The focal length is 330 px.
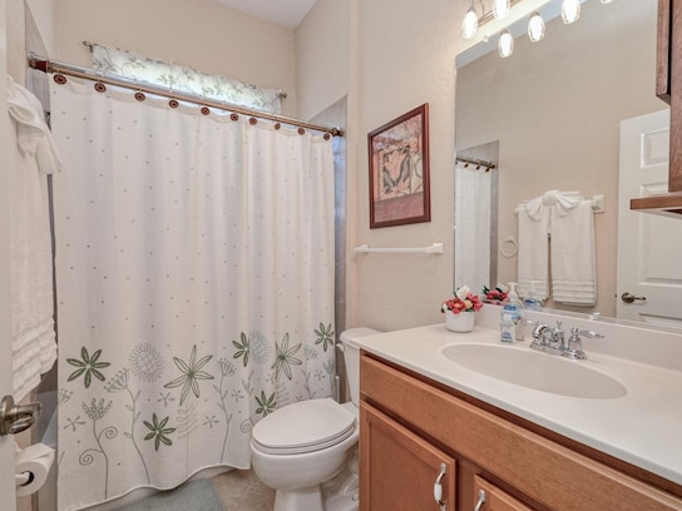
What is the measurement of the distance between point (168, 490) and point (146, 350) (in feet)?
2.29

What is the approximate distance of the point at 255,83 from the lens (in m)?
2.45

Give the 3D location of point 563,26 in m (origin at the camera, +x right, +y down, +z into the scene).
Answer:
(0.73, -0.75, 1.09)

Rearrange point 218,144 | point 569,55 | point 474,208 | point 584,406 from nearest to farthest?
1. point 584,406
2. point 569,55
3. point 474,208
4. point 218,144

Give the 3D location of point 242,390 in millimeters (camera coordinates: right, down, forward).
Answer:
(-521, 714, 1770)

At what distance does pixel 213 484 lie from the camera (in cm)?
170

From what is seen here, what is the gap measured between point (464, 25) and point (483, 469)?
1481mm

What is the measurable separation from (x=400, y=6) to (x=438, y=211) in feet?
3.45

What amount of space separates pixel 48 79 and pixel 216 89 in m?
1.03

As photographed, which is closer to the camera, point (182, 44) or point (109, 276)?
point (109, 276)

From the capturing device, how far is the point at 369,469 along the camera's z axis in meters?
1.10

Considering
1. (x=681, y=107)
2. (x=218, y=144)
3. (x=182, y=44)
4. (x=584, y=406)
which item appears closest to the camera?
(x=681, y=107)

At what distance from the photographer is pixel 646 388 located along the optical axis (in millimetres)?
745

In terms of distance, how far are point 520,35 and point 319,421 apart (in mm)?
1718

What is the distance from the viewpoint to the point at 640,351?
35.6 inches

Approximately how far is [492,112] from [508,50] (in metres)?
0.21

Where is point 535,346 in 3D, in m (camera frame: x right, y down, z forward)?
(0.61, 0.28, 1.04)

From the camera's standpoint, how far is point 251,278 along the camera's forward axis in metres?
1.85

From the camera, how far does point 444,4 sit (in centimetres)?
144

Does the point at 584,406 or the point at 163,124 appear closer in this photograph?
the point at 584,406

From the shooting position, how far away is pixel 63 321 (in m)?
1.40

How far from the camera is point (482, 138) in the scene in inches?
52.3

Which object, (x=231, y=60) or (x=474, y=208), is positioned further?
(x=231, y=60)
